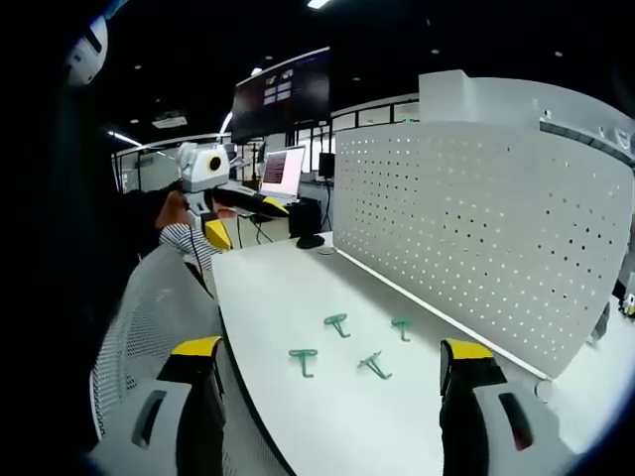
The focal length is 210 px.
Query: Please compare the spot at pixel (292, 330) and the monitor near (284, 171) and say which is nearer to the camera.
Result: The spot at pixel (292, 330)
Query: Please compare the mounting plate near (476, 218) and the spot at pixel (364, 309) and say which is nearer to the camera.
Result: The mounting plate near (476, 218)
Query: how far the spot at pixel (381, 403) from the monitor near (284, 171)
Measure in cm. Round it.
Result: 93 centimeters
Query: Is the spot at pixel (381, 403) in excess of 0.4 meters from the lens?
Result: No
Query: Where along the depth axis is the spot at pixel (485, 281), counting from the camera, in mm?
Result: 278 millimeters
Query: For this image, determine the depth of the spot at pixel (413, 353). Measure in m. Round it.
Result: 0.29 meters
